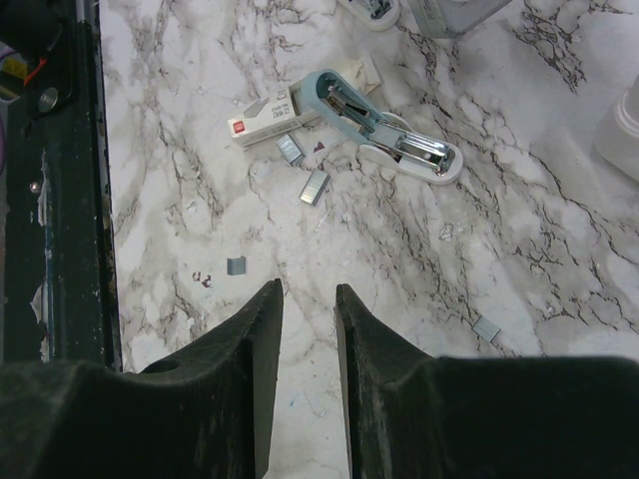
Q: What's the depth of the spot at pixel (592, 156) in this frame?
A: Approximately 23cm.
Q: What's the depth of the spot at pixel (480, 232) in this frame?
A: Approximately 24cm.
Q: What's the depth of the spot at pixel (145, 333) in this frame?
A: Approximately 32cm.
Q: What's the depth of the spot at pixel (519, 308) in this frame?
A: Approximately 23cm.
